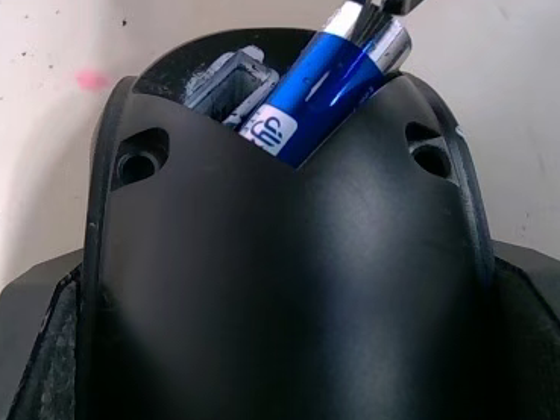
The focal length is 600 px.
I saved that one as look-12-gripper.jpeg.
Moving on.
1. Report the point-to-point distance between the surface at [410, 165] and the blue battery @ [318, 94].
The Euclidean distance from the surface at [410, 165] to the blue battery @ [318, 94] measures 17 millimeters.
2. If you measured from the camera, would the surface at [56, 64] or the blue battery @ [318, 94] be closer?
Looking at the surface at [56, 64] and the blue battery @ [318, 94], what sits nearer the lens is the blue battery @ [318, 94].
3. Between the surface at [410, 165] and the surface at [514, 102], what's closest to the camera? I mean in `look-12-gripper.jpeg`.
Between the surface at [410, 165] and the surface at [514, 102], the one more in the foreground is the surface at [410, 165].
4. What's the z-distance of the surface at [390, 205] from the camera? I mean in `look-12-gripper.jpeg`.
The range from the camera to the surface at [390, 205] is 86 millimeters.
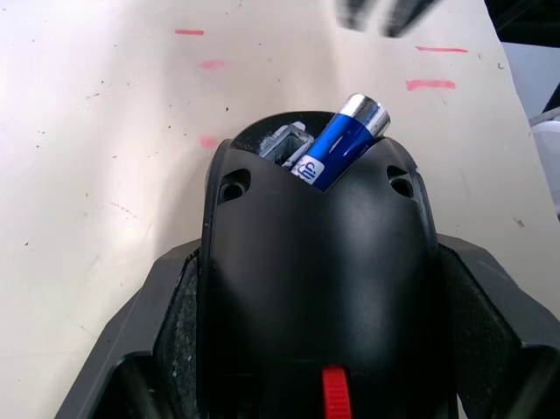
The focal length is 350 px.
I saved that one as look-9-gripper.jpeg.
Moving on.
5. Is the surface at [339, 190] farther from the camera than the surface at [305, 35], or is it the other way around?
Of the surface at [339, 190] and the surface at [305, 35], the camera is farther from the surface at [305, 35].
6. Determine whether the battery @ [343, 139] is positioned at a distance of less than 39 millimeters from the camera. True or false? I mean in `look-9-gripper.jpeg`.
false
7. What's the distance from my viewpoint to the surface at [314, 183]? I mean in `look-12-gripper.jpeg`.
The camera depth at the surface at [314, 183] is 85 millimeters.
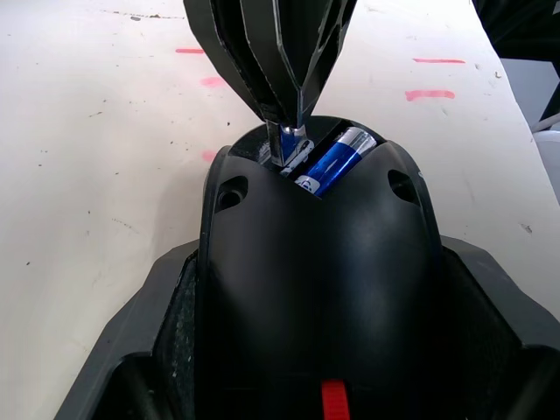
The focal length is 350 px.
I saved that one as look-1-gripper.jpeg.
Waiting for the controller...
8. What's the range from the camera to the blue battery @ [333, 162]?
In this image, the depth of the blue battery @ [333, 162] is roughly 90 millimeters.
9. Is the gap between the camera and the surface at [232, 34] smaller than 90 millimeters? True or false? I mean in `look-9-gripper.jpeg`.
false
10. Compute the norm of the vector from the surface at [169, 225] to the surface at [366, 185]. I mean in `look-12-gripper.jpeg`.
The actual distance between the surface at [169, 225] and the surface at [366, 185] is close to 28 millimeters.
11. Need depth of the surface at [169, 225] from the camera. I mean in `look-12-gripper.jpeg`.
Looking through the camera, the surface at [169, 225] is about 80 millimeters away.
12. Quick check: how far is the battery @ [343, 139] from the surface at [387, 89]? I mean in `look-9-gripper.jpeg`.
The battery @ [343, 139] and the surface at [387, 89] sit about 53 millimeters from each other.
